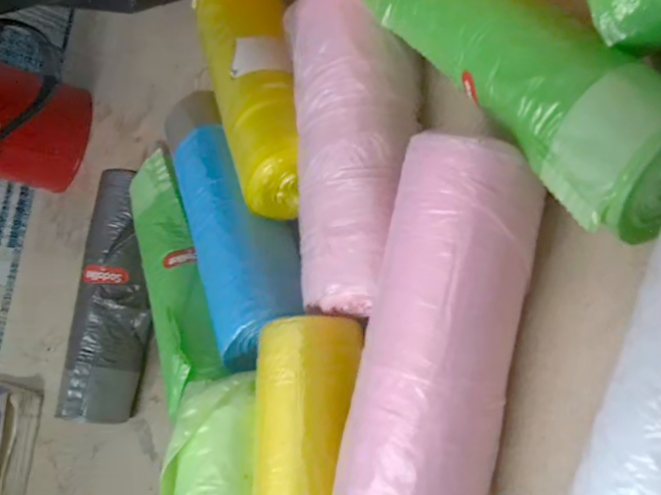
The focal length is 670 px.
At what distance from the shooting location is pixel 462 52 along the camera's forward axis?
0.229 m

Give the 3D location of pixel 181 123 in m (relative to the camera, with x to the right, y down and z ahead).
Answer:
(-0.077, -0.064, 0.381)

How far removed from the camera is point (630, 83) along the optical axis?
17.9 cm

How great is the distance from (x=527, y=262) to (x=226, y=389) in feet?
0.474

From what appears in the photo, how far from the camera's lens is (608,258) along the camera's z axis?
0.687 feet

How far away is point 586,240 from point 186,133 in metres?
0.232

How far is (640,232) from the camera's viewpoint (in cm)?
18.4

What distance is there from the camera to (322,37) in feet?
0.921

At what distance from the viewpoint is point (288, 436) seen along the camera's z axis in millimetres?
265

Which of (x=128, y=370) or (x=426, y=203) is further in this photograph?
(x=128, y=370)

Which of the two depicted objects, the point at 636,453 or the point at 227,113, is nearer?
the point at 636,453

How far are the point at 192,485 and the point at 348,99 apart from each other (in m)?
0.162

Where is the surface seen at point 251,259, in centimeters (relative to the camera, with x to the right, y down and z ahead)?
(-3.3, 0.4, 31.7)

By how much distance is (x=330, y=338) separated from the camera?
0.887 feet

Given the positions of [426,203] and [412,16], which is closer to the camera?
[426,203]

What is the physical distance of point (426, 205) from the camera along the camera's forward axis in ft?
0.709

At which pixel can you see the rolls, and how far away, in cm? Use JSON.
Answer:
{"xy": [427, 344], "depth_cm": 21.2}

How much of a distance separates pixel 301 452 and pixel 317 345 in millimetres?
38
